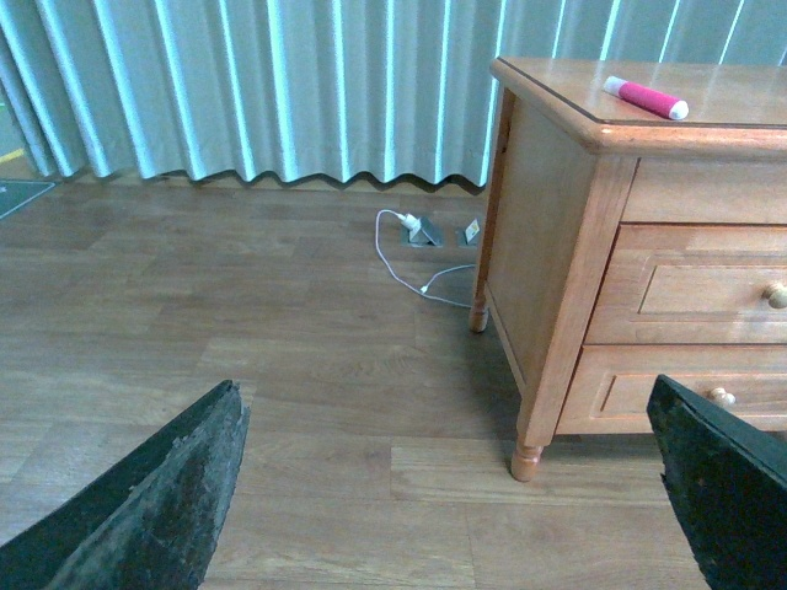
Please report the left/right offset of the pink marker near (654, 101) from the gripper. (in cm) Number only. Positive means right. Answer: 22.4
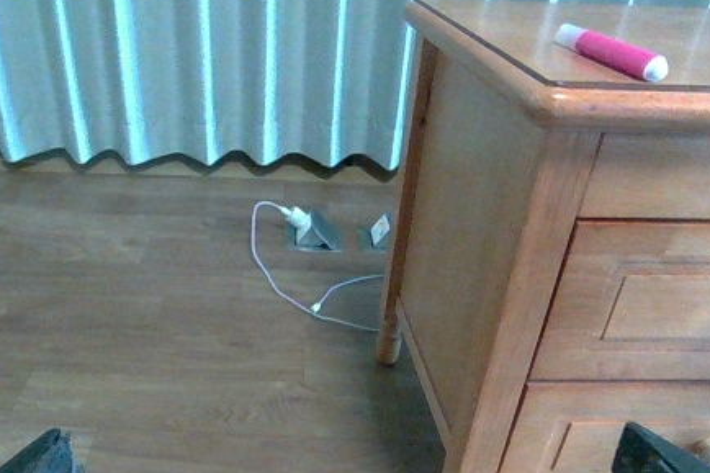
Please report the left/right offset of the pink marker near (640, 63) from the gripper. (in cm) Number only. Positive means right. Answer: 22.7
